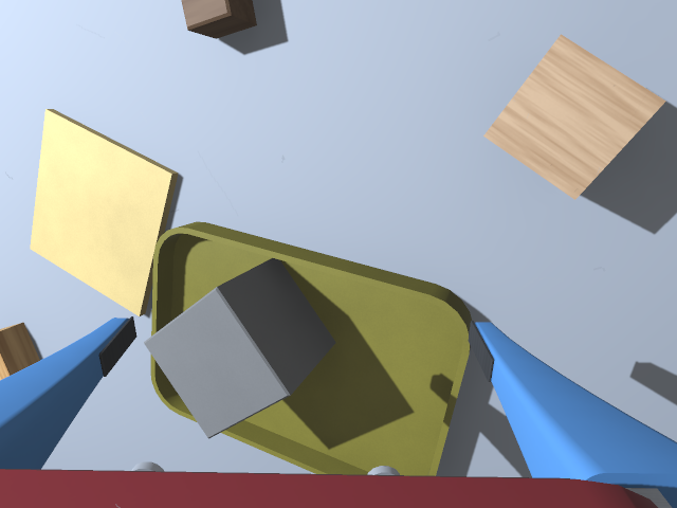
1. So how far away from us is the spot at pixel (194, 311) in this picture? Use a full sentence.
The range from the camera to the spot at pixel (194, 311) is 18.0 centimetres.
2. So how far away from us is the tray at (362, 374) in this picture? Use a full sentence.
The range from the camera to the tray at (362, 374) is 21.7 centimetres.
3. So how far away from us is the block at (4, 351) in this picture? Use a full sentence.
The range from the camera to the block at (4, 351) is 29.0 centimetres.
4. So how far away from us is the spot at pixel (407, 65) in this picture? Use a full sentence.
The range from the camera to the spot at pixel (407, 65) is 18.0 centimetres.
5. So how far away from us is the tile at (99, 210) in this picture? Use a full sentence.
The range from the camera to the tile at (99, 210) is 24.9 centimetres.
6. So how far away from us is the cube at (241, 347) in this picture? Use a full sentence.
The range from the camera to the cube at (241, 347) is 17.5 centimetres.
